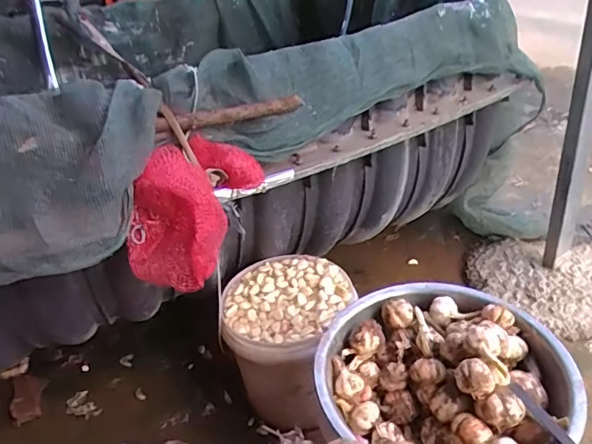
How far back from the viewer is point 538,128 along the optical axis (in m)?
2.050

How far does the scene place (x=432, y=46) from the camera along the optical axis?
927 millimetres

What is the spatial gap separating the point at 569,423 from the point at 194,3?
156.5 cm

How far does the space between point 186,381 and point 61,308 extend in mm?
363

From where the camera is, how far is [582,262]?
4.134 ft

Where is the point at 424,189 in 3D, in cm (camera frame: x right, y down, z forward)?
(29.9, -7.5, 114.7)

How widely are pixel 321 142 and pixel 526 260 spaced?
28.98 inches

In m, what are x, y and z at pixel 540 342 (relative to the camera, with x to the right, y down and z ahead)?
(0.319, 0.158, 0.644)

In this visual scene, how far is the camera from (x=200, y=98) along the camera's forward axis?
2.506 feet

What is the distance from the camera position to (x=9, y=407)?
109.8 cm

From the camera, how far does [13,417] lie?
1072mm

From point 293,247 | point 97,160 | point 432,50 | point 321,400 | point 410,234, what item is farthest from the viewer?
point 410,234

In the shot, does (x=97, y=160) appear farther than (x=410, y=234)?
No

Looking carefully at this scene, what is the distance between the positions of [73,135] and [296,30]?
56.17 inches

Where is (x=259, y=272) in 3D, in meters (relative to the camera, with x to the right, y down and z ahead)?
(-0.074, 0.102, 1.001)

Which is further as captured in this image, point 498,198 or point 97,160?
point 498,198

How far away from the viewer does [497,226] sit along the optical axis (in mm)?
1375

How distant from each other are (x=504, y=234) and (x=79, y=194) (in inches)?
44.66

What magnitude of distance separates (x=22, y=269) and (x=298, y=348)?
437 millimetres

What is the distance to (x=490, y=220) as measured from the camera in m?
1.383

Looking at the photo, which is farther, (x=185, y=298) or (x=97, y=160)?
(x=185, y=298)

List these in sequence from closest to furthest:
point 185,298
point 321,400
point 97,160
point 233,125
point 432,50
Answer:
point 321,400 → point 97,160 → point 233,125 → point 432,50 → point 185,298

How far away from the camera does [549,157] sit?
182.1cm
